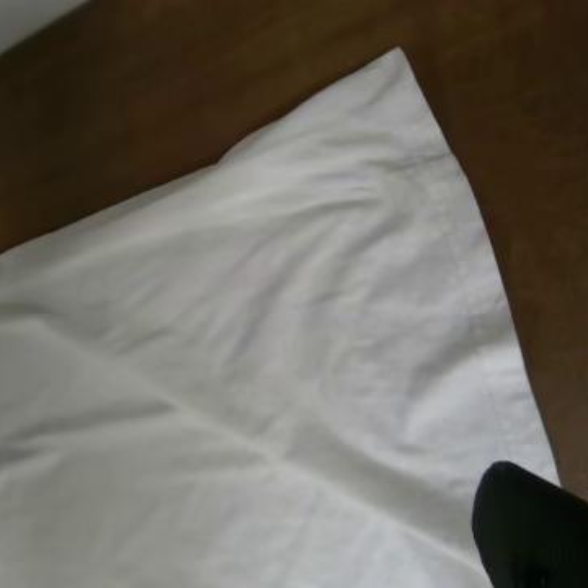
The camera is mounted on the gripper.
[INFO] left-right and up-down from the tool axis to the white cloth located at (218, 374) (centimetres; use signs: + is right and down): (-1, 12)
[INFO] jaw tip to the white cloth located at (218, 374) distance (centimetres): 24
